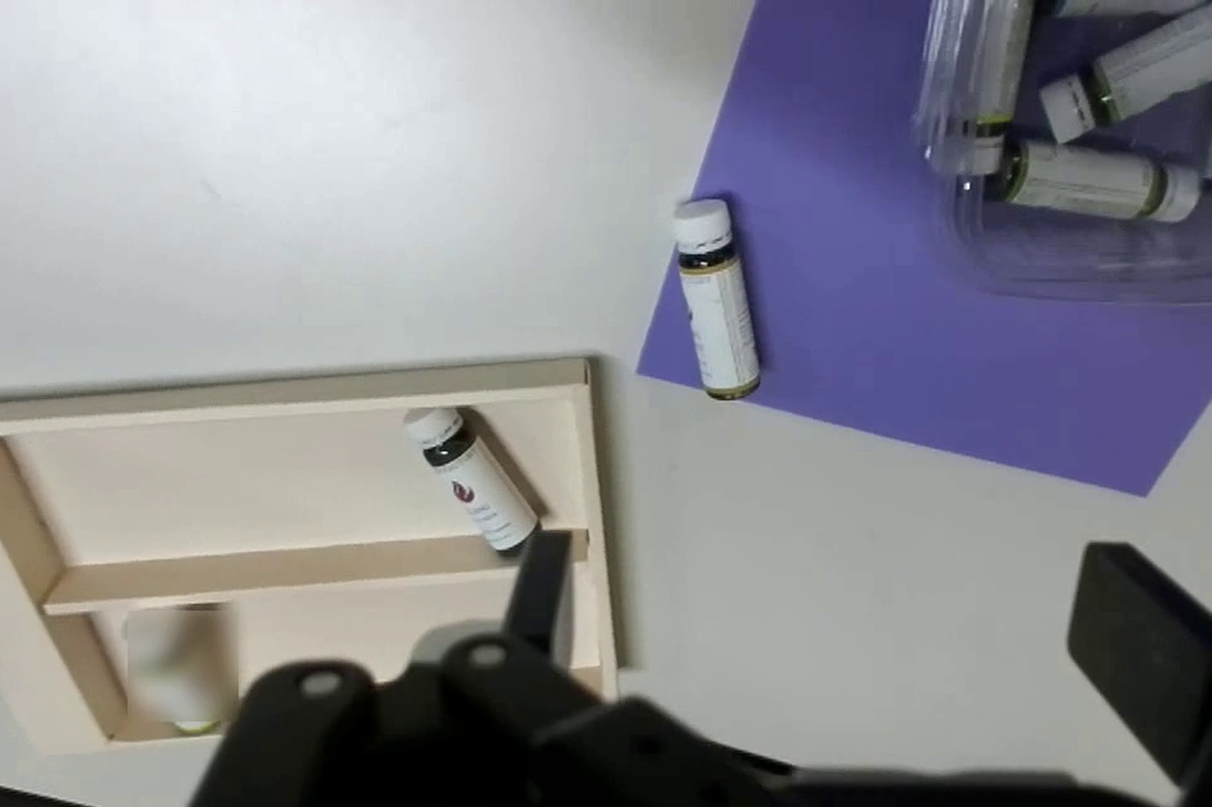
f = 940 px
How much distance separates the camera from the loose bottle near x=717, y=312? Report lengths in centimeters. 36.5cm
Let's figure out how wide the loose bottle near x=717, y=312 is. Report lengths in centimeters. 2.4cm
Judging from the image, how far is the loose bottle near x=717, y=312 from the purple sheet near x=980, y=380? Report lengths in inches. 5.2in
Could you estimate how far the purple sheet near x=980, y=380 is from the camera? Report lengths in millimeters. 416mm
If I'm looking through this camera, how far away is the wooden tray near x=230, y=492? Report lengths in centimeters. 41.6cm
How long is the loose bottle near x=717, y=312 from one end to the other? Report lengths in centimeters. 8.1cm
